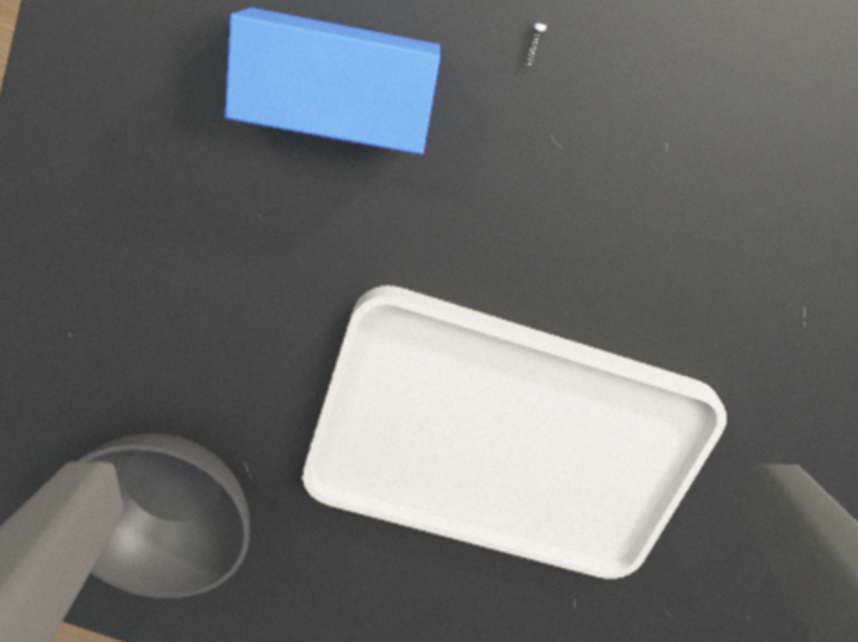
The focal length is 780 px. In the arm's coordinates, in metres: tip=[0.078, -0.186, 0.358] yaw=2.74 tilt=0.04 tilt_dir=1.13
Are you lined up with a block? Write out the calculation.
Block: at (330, 80)
Going straight down, the gripper lands at: (434, 86)
Gap right in the picture: about -0.047 m
Gap up in the picture: about 0.009 m
Picture right, in the arm's axes = (cos(yaw), sin(yaw)) = (cos(2.74), sin(2.74)) = (-0.920, 0.391)
Picture up, in the arm's axes = (-sin(yaw), cos(yaw)) = (-0.391, -0.920)
Move = gap right * picture right + gap up * picture up = -0.047 * (-0.920, 0.391) + 0.009 * (-0.391, -0.920) = (0.040, -0.027) m
Target = tip + move = (0.078, -0.186) + (0.040, -0.027) = (0.118, -0.213) m
Distance to move = sqrt(0.040^2 + (-0.027)^2) = 0.048 m
Lined up (within 0.02 m)? 0.048 >= 0.02, so no
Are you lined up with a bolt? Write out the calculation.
Bolt: at (534, 42)
Going straight down, the gripper lands at: (434, 86)
Gap right in the picture: about 0.048 m
Gap up in the picture: about 0.022 m
Picture right, in the arm's axes = (cos(yaw), sin(yaw)) = (cos(2.74), sin(2.74)) = (-0.920, 0.391)
Picture up, in the arm's axes = (-sin(yaw), cos(yaw)) = (-0.391, -0.920)
Move = gap right * picture right + gap up * picture up = 0.048 * (-0.920, 0.391) + 0.022 * (-0.391, -0.920) = (-0.053, -0.001) m
Target = tip + move = (0.078, -0.186) + (-0.053, -0.001) = (0.025, -0.187) m
Distance to move = sqrt((-0.053)^2 + (-0.001)^2) = 0.053 m
Lined up (within 0.02 m)? 0.053 >= 0.02, so no
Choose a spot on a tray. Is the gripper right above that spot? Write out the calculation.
Tray: at (505, 434)
Going straight down, the gripper lands at: (434, 86)
Gap right in the picture: about 0.046 m
Gap up in the picture: about -0.206 m
Picture right, in the arm's axes = (cos(yaw), sin(yaw)) = (cos(2.74), sin(2.74)) = (-0.920, 0.391)
Picture up, in the arm's axes = (-sin(yaw), cos(yaw)) = (-0.391, -0.920)
Move = gap right * picture right + gap up * picture up = 0.046 * (-0.920, 0.391) + (-0.206) * (-0.391, -0.920) = (0.038, 0.208) m
Target = tip + move = (0.078, -0.186) + (0.038, 0.208) = (0.116, 0.022) m
Distance to move = sqrt(0.038^2 + 0.208^2) = 0.211 m
Lined up (within 0.02 m)? 0.211 >= 0.02, so no
